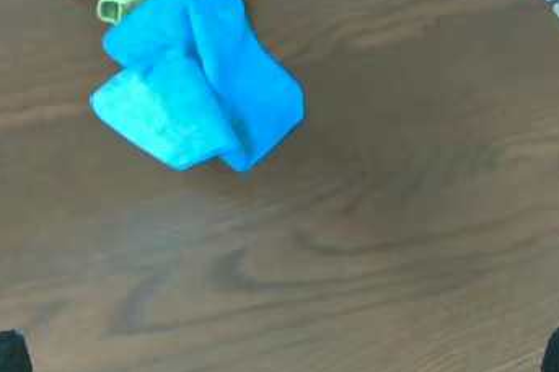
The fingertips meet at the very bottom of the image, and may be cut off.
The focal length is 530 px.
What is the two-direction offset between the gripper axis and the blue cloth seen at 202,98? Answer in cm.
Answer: 7.1 cm to the left; 6.4 cm down.
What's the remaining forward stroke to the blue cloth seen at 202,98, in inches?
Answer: 15.4 in.
